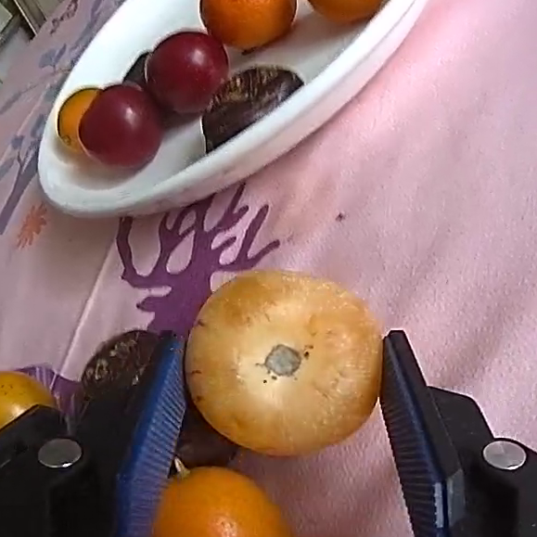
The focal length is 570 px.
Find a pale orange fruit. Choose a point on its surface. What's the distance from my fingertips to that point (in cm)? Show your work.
Where the fingertips would meet: at (290, 360), depth ≈ 12.9 cm
Pale orange fruit: at (282, 387), depth ≈ 10.8 cm
Ahead = object depth - fingertip depth = 10.8 - 12.9 = -2.1 cm
Right of the fingertips ≈ -0.2 cm
Down from the fingertips ≈ -0.1 cm
Distance = √(ahead² + right² + down²) = √((-2.1)² + (-0.2)² + (-0.1)²) = 2.1 cm
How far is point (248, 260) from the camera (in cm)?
20.6
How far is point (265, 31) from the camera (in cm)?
25.4
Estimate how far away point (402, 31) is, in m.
0.19
